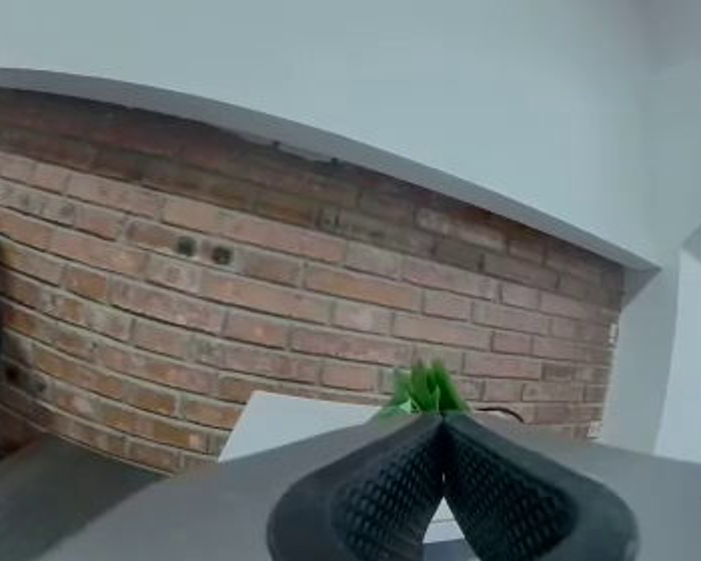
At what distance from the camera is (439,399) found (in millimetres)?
291

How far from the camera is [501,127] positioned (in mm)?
499

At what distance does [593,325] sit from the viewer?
658 mm

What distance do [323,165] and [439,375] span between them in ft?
1.514

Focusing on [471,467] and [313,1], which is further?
[313,1]

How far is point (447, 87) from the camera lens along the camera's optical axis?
48.9 cm

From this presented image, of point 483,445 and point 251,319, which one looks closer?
point 483,445

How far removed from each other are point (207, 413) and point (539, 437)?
612mm

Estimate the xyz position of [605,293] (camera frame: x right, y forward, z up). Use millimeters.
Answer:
(729, 669, -46)

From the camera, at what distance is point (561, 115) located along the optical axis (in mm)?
523

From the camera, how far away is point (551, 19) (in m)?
0.540

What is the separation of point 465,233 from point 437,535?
1.829ft

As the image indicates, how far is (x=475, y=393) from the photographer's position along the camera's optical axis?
2.006 feet

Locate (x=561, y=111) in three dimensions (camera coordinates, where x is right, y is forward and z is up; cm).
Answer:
(46.7, 52.3, 40.4)

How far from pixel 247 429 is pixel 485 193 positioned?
52.3cm

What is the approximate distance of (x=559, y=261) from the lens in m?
0.650

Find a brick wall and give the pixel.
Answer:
(203, 303)

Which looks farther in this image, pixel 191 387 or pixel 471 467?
pixel 191 387
